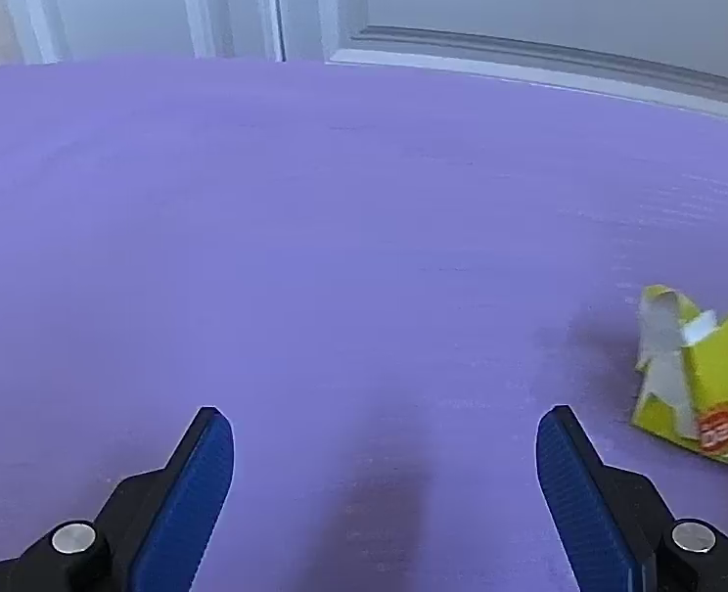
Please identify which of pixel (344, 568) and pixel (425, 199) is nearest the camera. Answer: Pixel (344, 568)
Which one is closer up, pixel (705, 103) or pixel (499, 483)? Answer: Pixel (499, 483)
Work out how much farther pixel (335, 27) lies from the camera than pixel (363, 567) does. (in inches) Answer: 17.9 inches
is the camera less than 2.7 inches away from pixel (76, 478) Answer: No
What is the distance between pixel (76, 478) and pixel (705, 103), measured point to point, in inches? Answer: 25.1 inches
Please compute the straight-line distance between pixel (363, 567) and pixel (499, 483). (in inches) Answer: 1.6 inches
